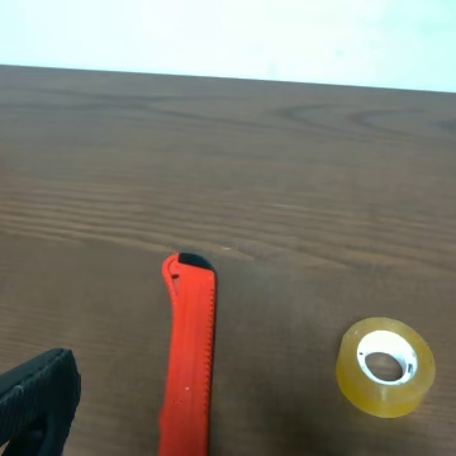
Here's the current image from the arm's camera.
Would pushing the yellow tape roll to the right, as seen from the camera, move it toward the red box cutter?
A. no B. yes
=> A.
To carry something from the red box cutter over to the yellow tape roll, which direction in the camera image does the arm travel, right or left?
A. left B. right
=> B.
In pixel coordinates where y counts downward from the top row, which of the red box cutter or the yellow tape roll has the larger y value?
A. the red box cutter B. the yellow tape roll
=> B.
